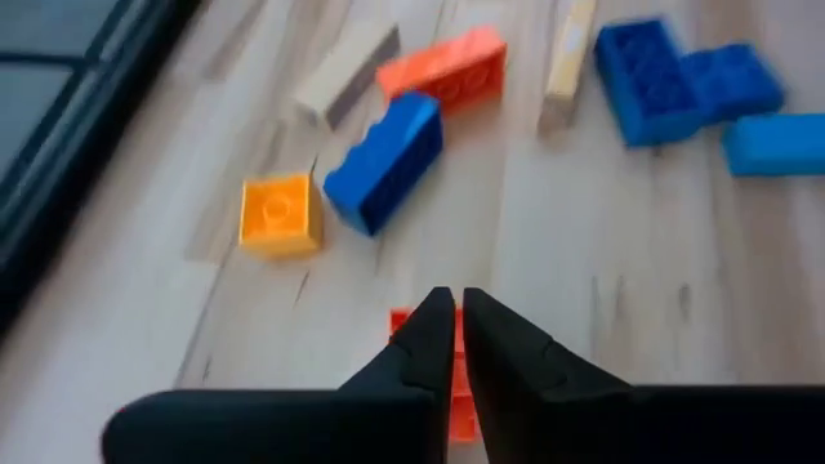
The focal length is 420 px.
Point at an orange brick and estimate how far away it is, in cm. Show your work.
Pixel: (454, 71)
Edges: (434, 45), (459, 109)
Size in the image = √((459 − 434)² + (109 − 45)²) = 69 px
Real size ≈ 3.6 cm
Distance from the camera = focal length × real size / size in the image = 420 × 3.6 / 69 = 21.9 cm
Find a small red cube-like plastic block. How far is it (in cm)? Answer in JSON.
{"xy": [465, 427], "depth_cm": 15.7}
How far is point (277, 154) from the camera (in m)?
0.234
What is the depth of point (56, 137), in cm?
23.7
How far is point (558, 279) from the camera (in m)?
0.186
